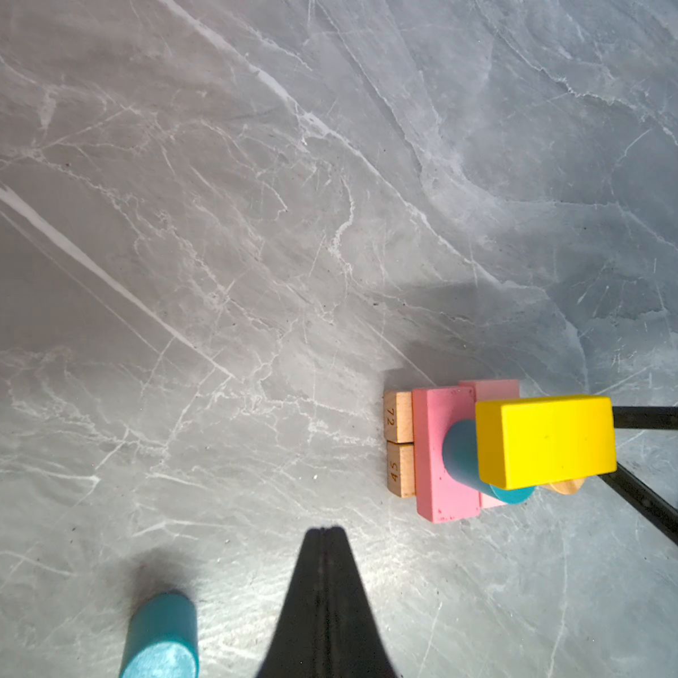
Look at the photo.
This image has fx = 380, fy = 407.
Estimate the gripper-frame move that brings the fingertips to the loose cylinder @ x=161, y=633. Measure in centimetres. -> 6.2 cm left, 7.4 cm down, 2.1 cm forward
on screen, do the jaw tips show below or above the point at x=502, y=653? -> above
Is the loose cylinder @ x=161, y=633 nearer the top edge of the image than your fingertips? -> no
